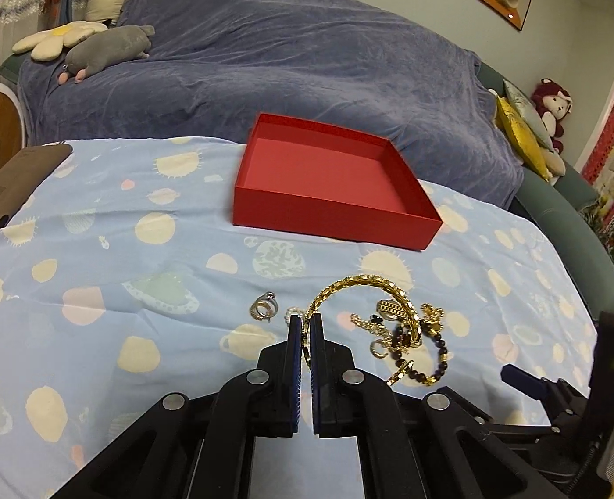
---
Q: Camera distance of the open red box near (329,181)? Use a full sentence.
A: The open red box near (329,181) is at a depth of 15.4 inches.
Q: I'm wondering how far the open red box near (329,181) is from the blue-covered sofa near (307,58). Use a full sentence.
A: The 3D distance between the blue-covered sofa near (307,58) and the open red box near (329,181) comes to 35.5 inches.
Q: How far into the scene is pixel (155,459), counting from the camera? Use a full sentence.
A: The range from the camera to pixel (155,459) is 1.7 inches.
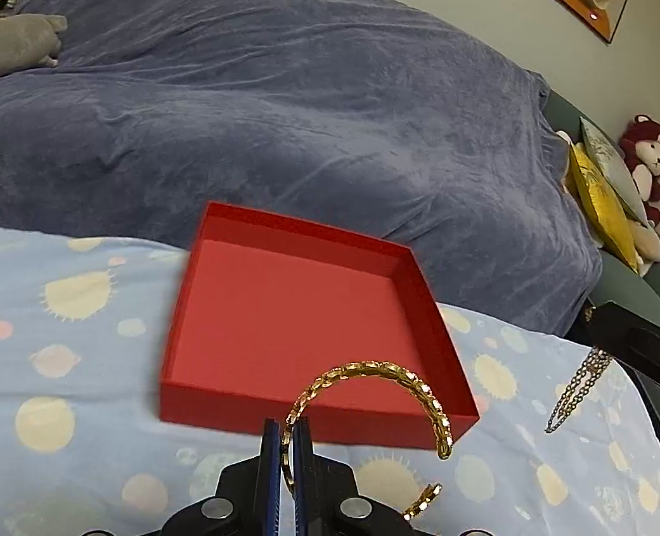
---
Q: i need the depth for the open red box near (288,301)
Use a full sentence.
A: The distance between the lens and the open red box near (288,301) is 15.2 inches.
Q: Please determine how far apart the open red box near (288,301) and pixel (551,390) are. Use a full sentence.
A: The real-world distance between the open red box near (288,301) and pixel (551,390) is approximately 14.2 inches.
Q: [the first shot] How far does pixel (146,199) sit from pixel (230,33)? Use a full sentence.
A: The actual distance between pixel (230,33) and pixel (146,199) is close to 42.2 inches.
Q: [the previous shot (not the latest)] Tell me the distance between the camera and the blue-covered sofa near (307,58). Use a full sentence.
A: The blue-covered sofa near (307,58) is at a depth of 37.3 inches.
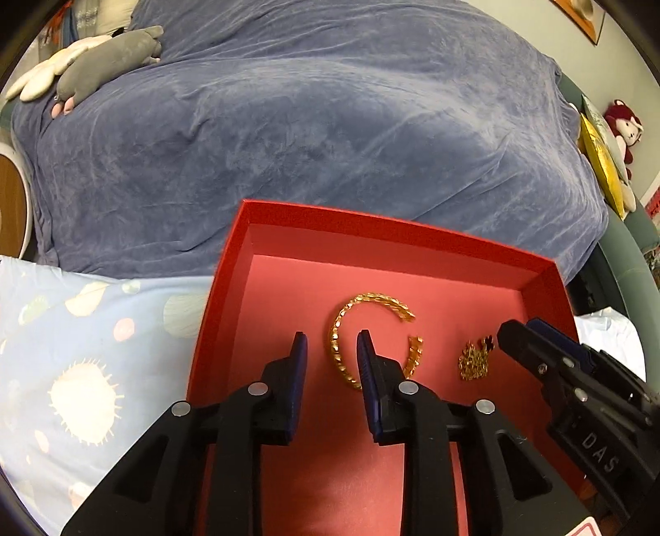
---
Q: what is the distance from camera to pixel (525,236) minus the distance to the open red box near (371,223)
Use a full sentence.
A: The extra depth of pixel (525,236) over the open red box near (371,223) is 16.8 inches.
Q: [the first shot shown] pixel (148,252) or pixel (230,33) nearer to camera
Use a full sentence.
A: For pixel (148,252) versus pixel (230,33), closer to the camera is pixel (148,252).
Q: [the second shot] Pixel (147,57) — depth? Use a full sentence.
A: The camera is separated from pixel (147,57) by 37.1 inches.
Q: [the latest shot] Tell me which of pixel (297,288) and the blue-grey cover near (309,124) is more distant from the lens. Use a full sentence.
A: Between pixel (297,288) and the blue-grey cover near (309,124), the greater distance from the camera belongs to the blue-grey cover near (309,124).
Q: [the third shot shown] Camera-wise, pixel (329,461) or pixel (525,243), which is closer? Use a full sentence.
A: Checking pixel (329,461) against pixel (525,243), the one with less depth is pixel (329,461).
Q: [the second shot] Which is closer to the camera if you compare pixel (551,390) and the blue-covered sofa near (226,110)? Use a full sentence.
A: Of pixel (551,390) and the blue-covered sofa near (226,110), the camera is closer to pixel (551,390).
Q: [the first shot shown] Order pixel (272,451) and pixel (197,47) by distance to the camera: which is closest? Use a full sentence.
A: When pixel (272,451) and pixel (197,47) are compared by distance to the camera, the closer is pixel (272,451).
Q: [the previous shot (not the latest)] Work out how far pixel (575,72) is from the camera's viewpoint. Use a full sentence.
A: The scene depth at pixel (575,72) is 58.7 inches.
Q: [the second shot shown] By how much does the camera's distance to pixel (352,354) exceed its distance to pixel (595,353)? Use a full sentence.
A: The extra depth of pixel (352,354) over pixel (595,353) is 8.3 inches.
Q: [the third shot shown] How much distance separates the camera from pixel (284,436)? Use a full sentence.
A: The camera sees pixel (284,436) at a depth of 2.5 inches.
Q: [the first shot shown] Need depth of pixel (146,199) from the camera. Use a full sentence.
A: The distance between the lens and pixel (146,199) is 10.8 inches.
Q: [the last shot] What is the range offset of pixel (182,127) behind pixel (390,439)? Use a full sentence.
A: Taking pixel (390,439) as the reference, pixel (182,127) is farther away by 13.1 inches.
